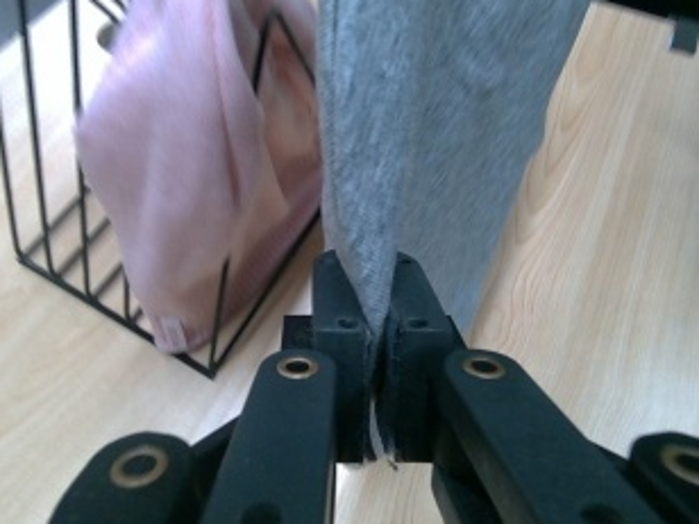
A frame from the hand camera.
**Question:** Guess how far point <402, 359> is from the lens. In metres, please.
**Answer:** Around 0.082 m.

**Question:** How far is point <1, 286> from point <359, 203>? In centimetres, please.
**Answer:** Around 31.4 cm.

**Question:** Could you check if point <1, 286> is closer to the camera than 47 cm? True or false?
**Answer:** True.

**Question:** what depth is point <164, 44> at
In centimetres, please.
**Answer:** Around 15.9 cm.

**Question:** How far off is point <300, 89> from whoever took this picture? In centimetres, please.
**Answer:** Around 21.8 cm.

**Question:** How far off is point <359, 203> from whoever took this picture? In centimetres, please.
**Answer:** Around 8.8 cm.

